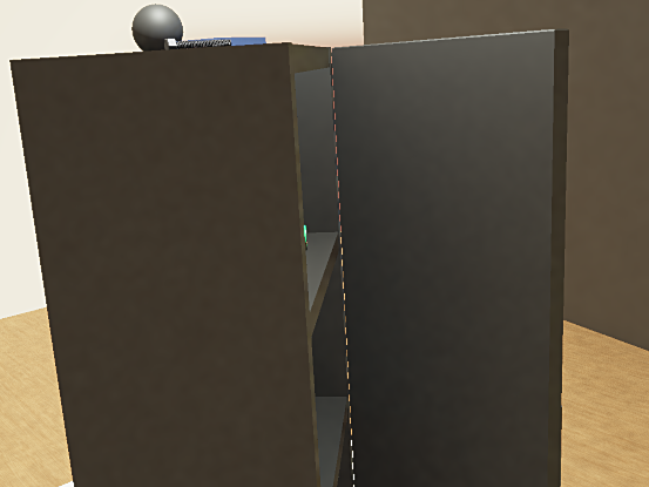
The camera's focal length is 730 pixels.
At what distance from the camera does the ball seen at (156, 27) appear?
[a] 38.9 centimetres
[b] 78.8 centimetres
[c] 55.3 centimetres
[d] 112.1 centimetres
Answer:
[c]
How far from the camera would you say the bolt seen at (201, 44) is?
[a] 481.9 centimetres
[b] 105.0 centimetres
[c] 49.0 centimetres
[d] 224.9 centimetres
Answer:
[c]
Tell me the distance between the camera and the surface at (149, 41).
[a] 26.5 centimetres
[b] 55.8 centimetres
Answer:
[b]
From the bolt seen at (201, 44), how far is the ball seen at (156, 27)?
[a] 1.7 centimetres
[b] 2.8 centimetres
[c] 8.3 centimetres
[d] 4.9 centimetres
Answer:
[c]
Depth estimate for the surface at (283, 264), please.
[a] 90.3 centimetres
[b] 189.5 centimetres
[c] 43.0 centimetres
[d] 397.7 centimetres
Answer:
[c]
